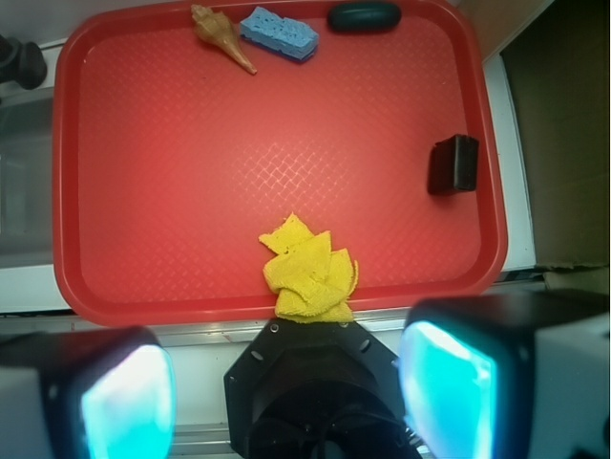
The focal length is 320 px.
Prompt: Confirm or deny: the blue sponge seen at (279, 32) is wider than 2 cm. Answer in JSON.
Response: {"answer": true}

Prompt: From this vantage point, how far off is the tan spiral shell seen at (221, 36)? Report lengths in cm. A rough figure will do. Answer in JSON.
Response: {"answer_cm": 30}

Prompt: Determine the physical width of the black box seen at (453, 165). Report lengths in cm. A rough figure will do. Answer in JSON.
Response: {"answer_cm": 4}

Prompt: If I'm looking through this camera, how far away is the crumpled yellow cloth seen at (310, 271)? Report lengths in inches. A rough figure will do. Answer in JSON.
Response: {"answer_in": 10}

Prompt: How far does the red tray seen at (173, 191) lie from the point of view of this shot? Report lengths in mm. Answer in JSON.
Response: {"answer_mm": 301}

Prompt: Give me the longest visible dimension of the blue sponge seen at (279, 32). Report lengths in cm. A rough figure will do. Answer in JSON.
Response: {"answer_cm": 8}

